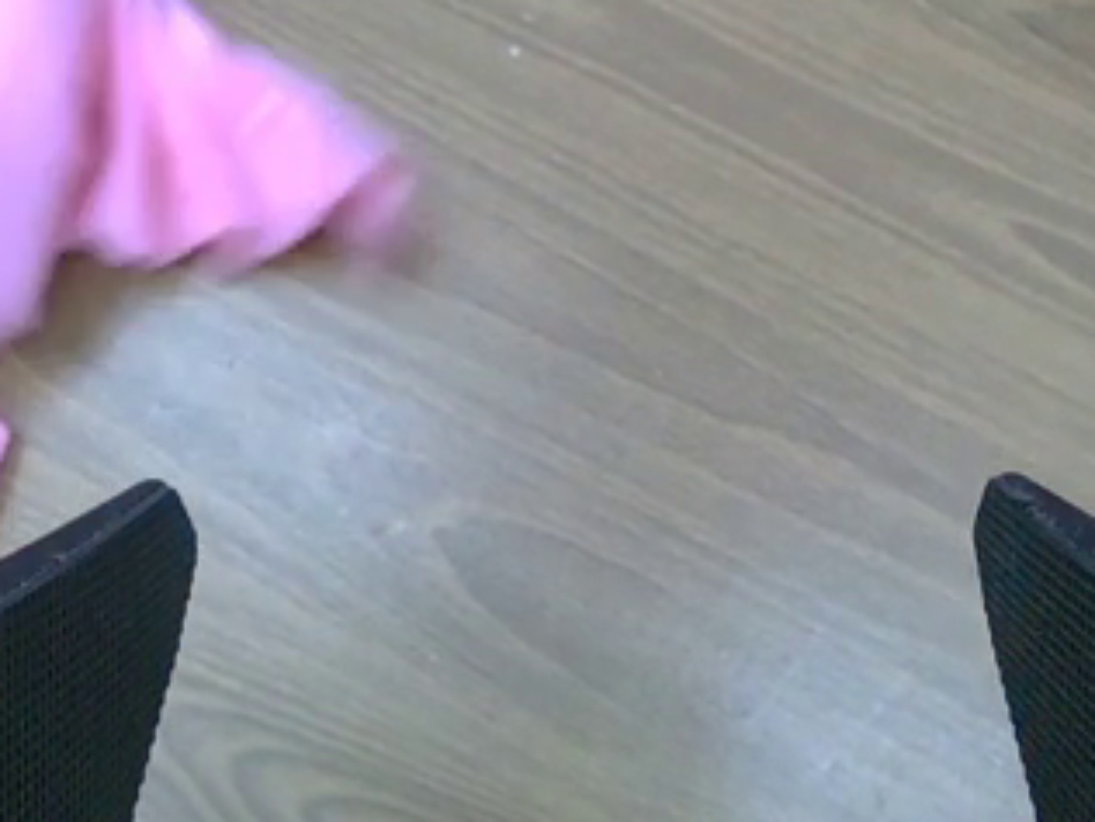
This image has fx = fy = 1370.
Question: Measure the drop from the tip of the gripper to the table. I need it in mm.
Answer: I'd estimate 180 mm.

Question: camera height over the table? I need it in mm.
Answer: It's 328 mm up.

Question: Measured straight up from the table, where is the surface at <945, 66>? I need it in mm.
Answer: Its height is 0 mm.

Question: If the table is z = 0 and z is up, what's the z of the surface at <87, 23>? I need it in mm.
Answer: Its height is 22 mm.

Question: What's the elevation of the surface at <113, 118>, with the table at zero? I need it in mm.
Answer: Its height is 17 mm.

